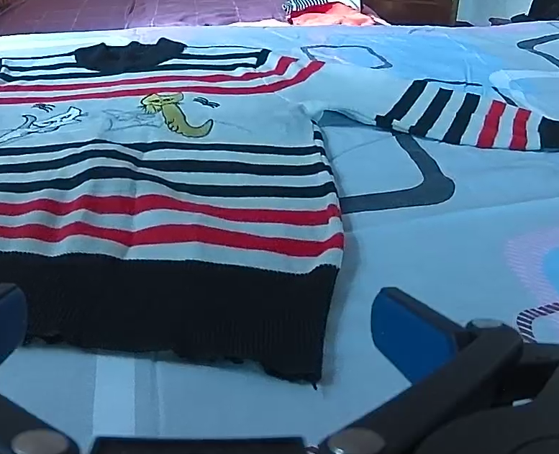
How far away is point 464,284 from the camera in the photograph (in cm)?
36.9

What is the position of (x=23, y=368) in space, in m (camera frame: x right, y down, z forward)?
(-0.145, 0.086, 0.280)

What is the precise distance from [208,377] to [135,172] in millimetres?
211

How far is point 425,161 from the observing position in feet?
1.684

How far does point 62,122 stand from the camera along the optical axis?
1.733 feet

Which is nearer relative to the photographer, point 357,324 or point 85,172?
point 357,324

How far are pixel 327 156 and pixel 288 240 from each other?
14.7 cm

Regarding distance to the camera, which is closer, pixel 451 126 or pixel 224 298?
pixel 224 298

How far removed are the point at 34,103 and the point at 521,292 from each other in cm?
53.8

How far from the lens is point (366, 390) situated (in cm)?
29.3

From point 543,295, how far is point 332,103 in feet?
1.092

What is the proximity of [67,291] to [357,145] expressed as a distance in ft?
1.048

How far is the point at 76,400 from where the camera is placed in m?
0.270

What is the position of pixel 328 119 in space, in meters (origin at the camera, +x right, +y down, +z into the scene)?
(0.054, -0.114, 0.571)

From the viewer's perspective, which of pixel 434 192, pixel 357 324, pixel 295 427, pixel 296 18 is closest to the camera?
pixel 295 427

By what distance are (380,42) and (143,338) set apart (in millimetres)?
654

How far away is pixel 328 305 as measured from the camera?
1.108 feet

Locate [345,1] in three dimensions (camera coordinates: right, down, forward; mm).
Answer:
(256, -798, 1804)

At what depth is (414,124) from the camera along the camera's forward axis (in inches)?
22.53

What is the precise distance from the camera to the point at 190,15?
66.08 inches

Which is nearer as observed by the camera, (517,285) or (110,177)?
(517,285)

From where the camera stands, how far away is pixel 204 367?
29.9 cm

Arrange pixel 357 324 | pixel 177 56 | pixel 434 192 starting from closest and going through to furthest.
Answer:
pixel 357 324
pixel 434 192
pixel 177 56
